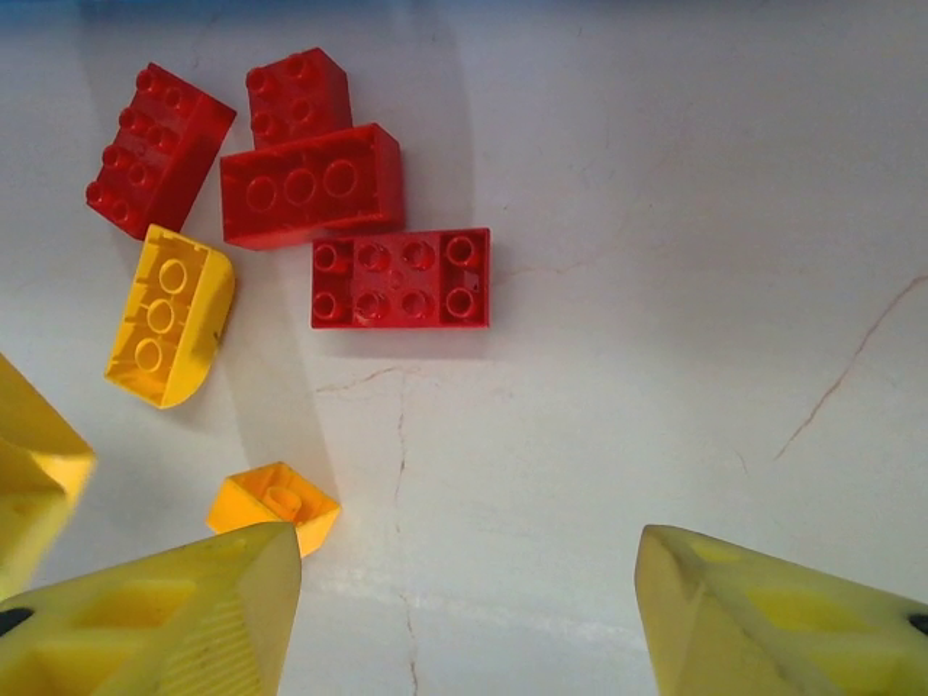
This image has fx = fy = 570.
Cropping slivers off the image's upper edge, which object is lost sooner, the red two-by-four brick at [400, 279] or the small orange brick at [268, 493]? The red two-by-four brick.
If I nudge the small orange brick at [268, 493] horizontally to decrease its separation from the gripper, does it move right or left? Right.
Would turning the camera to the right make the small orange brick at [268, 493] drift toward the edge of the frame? Yes.
